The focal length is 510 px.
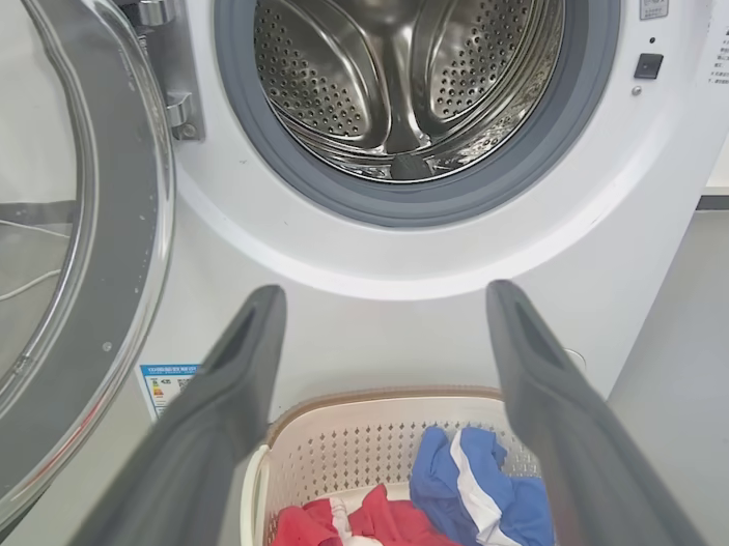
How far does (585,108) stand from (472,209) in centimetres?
14.2

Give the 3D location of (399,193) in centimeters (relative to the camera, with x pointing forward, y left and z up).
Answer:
(51.6, -3.6, 8.1)

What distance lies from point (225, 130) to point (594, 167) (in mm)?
353

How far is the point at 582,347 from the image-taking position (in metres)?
0.619

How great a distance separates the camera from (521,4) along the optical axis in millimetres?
755

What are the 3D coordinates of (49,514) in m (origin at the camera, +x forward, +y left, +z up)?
(0.599, 0.355, -0.273)

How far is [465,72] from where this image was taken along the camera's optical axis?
81.1 cm

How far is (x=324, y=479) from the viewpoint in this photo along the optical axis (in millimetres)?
579

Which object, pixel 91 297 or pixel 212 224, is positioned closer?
pixel 91 297

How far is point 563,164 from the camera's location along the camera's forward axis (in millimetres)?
490

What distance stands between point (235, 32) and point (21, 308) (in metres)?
0.252

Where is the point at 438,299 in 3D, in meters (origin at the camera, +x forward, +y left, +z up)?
(0.554, -0.080, -0.030)

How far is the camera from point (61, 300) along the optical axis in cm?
33.5

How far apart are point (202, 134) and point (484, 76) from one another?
533 mm

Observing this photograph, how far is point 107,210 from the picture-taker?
0.333m

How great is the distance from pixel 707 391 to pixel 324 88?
2.500ft

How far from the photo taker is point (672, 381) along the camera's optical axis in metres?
0.760

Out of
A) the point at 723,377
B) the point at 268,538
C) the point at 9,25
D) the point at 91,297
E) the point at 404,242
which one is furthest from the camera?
the point at 723,377

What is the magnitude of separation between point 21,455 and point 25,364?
0.056 meters

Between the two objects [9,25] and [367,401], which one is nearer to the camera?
[9,25]

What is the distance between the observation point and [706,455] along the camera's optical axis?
65.4 centimetres

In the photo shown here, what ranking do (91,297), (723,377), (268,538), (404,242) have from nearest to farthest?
(91,297) → (268,538) → (404,242) → (723,377)
